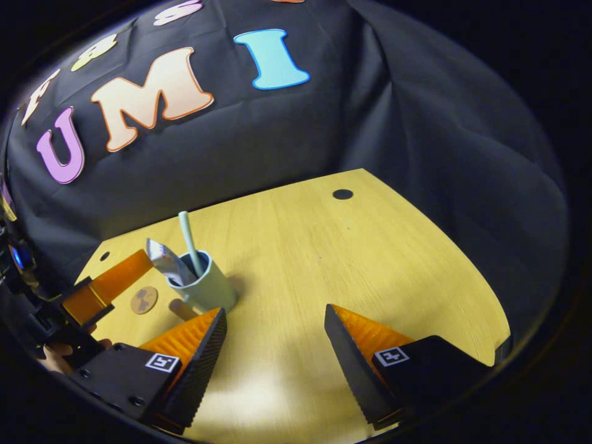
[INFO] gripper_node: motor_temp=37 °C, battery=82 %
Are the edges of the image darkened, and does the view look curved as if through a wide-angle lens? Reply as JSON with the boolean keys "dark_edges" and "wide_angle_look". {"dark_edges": true, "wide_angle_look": true}
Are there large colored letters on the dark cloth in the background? Yes, there are.
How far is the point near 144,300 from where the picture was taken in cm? Around 29.3cm
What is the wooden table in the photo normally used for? It is normally used as a flat surface to put things on or work at.
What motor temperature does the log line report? 37 °C
